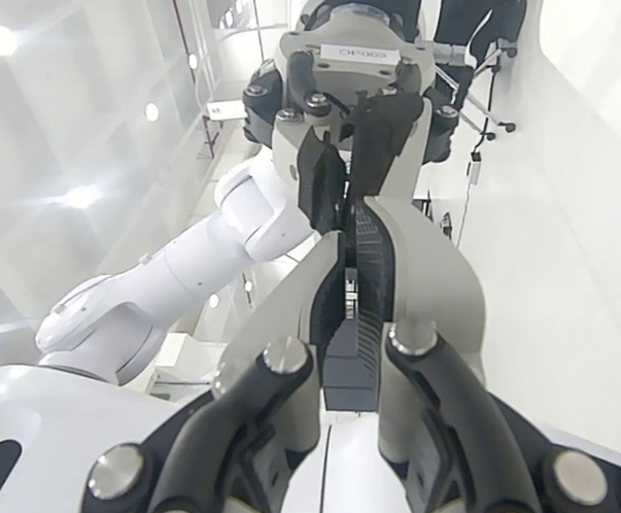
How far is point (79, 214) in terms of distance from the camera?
5.928 metres

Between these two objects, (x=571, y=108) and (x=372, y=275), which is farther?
(x=571, y=108)

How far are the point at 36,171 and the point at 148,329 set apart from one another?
5612mm

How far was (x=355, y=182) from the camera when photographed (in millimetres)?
150

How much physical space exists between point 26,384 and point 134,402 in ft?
0.326

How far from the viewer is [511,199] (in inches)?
108.53

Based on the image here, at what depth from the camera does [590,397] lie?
5.828 ft

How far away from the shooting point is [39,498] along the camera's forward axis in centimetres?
39.6

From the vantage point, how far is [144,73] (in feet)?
21.631

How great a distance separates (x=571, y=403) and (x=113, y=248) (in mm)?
5945

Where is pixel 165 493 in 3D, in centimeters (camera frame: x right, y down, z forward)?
(-2.0, 3.3, 6.9)

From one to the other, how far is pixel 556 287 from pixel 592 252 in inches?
15.57

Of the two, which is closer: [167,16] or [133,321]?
[133,321]

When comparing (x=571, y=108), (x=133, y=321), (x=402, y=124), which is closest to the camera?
(x=402, y=124)

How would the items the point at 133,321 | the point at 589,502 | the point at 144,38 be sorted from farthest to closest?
1. the point at 144,38
2. the point at 133,321
3. the point at 589,502

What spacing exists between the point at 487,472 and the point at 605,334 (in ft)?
6.447

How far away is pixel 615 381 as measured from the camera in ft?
5.267

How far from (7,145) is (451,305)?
599.2 cm

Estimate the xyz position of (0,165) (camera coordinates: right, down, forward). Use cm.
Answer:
(-317.8, -97.4, 501.9)

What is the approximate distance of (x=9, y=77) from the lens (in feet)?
16.304

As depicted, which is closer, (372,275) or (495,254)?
(372,275)

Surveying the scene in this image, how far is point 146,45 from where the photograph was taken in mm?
6548

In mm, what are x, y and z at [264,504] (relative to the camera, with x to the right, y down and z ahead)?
(-7, 42, 83)
